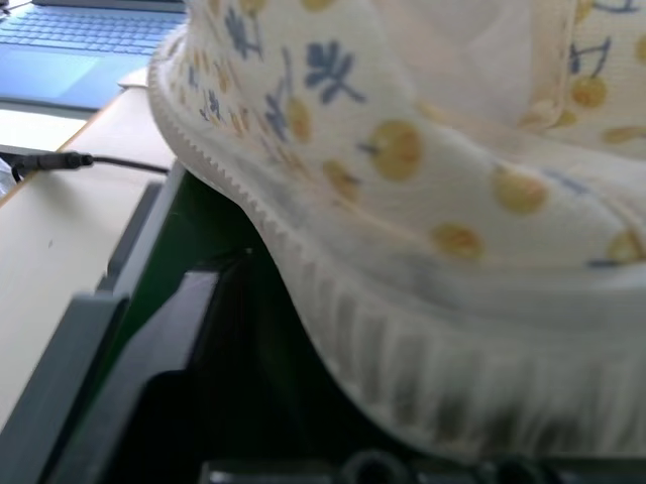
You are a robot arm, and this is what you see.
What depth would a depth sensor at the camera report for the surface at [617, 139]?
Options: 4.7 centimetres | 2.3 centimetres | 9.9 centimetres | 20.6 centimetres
9.9 centimetres
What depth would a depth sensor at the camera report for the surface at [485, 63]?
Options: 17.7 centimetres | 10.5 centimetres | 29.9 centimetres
10.5 centimetres
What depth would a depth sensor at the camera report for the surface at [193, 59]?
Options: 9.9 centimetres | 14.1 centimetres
9.9 centimetres
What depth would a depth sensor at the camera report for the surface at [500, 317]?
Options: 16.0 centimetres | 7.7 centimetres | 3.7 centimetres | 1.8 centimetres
7.7 centimetres
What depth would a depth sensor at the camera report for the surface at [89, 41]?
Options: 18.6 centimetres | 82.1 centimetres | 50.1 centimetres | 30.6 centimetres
50.1 centimetres
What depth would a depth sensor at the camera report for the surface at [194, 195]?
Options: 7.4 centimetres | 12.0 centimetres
12.0 centimetres
